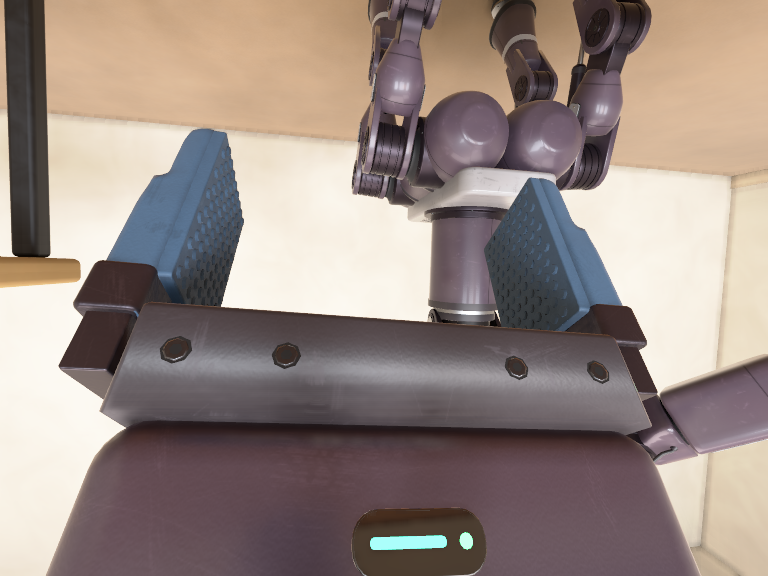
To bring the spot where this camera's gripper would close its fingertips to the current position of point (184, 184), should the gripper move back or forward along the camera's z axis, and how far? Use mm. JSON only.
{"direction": "back", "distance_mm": 39}

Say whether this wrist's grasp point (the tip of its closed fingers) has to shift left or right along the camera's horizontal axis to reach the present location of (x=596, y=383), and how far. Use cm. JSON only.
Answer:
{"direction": "right", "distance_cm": 4.4}

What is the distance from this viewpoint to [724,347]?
264.2 centimetres

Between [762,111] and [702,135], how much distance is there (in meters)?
0.291

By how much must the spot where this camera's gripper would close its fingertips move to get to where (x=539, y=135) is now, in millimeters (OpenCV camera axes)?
(270, -232, 494)

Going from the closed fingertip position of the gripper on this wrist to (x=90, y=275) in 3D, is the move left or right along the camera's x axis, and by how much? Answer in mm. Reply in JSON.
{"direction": "left", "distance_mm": 55}

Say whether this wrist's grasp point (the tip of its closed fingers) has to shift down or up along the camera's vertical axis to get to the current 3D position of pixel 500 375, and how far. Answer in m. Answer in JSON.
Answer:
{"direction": "down", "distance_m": 0.047}

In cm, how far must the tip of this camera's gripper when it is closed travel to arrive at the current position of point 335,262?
204.3

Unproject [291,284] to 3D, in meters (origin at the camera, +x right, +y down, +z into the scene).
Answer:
(-0.541, -0.020, 2.110)

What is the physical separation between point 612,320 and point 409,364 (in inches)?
2.20

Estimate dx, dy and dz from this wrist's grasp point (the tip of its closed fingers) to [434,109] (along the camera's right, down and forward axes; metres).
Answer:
(0.091, -0.284, 0.508)

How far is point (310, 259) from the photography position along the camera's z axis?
212.0cm

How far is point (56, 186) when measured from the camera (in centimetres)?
186.9

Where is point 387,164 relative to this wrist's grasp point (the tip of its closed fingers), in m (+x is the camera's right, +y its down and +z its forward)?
(0.009, -0.201, 0.549)

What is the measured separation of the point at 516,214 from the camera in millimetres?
125

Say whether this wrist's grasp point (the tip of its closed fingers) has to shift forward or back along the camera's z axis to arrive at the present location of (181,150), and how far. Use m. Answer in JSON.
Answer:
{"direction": "back", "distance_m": 0.031}

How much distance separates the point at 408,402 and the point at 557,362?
0.032 meters

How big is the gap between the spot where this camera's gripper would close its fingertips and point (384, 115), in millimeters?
790

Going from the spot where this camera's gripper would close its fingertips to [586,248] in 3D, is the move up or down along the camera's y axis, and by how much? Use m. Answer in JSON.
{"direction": "down", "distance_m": 0.020}

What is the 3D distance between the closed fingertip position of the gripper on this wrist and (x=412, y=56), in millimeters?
588
